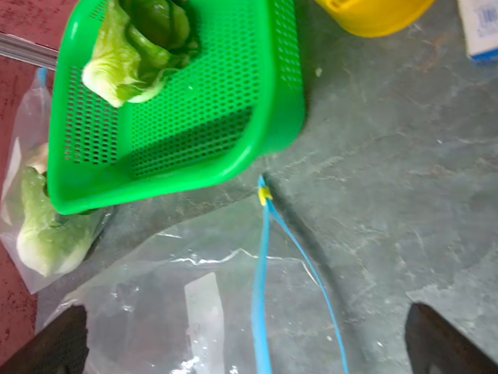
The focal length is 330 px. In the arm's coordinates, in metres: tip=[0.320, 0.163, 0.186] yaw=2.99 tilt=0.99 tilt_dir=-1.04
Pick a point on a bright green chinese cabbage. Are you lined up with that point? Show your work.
Bright green chinese cabbage: at (146, 45)
Going straight down, the gripper lands at: (427, 273)
Error right in the picture ≈ -0.217 m
Error up in the picture ≈ 0.197 m
Picture right, in the arm's axes = (cos(yaw), sin(yaw)) = (cos(2.99), sin(2.99)) = (-0.989, 0.151)
Picture up, in the arm's axes = (-sin(yaw), cos(yaw)) = (-0.151, -0.989)
Move = error right · picture right + error up · picture up = -0.217 · (-0.989, 0.151) + 0.197 · (-0.151, -0.989) = (0.185, -0.228) m
New position = tip + move = (0.320, 0.163) + (0.185, -0.228) = (0.505, -0.065) m
Length of the move = √(0.185² + (-0.228)²) = 0.294 m
Lined up (within 0.02 m)? 0.294 ≥ 0.02, so no
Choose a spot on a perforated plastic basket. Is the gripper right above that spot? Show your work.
Perforated plastic basket: at (225, 115)
Going straight down, the gripper lands at: (427, 273)
Error right in the picture ≈ -0.180 m
Error up in the picture ≈ 0.137 m
Picture right, in the arm's axes = (cos(yaw), sin(yaw)) = (cos(2.99), sin(2.99)) = (-0.989, 0.151)
Picture up, in the arm's axes = (-sin(yaw), cos(yaw)) = (-0.151, -0.989)
Move = error right · picture right + error up · picture up = -0.180 · (-0.989, 0.151) + 0.137 · (-0.151, -0.989) = (0.157, -0.163) m
New position = tip + move = (0.320, 0.163) + (0.157, -0.163) = (0.477, 0.000) m
Length of the move = √(0.157² + (-0.163)²) = 0.226 m
Lined up (within 0.02 m)? 0.226 ≥ 0.02, so no
